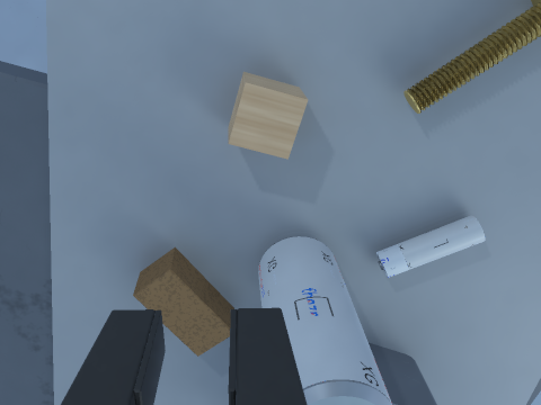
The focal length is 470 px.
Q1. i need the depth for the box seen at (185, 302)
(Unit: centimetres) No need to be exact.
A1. About 30 cm from the camera.

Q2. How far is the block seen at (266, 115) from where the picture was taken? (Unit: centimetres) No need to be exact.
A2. I'd say 25 cm.

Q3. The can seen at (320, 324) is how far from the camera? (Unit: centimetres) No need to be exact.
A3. I'd estimate 23 cm.

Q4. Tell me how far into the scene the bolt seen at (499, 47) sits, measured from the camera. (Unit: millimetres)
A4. That's 259 mm.

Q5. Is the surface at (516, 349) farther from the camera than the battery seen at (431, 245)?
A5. yes

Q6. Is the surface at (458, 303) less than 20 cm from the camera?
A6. no

